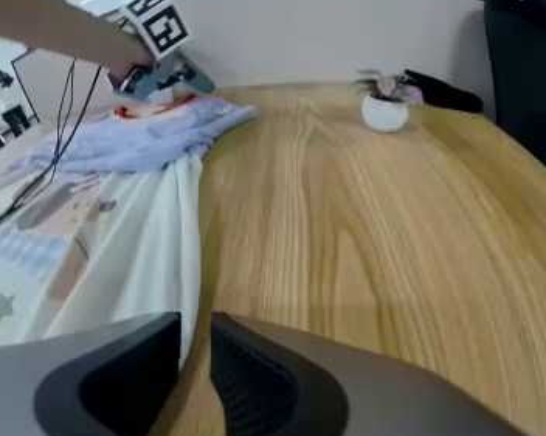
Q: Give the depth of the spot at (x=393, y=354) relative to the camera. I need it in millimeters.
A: 123 mm
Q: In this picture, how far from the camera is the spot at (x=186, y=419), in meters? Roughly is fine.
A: 0.09 m
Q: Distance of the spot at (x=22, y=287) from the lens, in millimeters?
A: 117 mm
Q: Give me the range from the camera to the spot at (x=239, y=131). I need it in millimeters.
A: 323 mm
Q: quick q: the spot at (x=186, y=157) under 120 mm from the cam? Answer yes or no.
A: No
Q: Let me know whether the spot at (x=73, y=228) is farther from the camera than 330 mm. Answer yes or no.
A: No
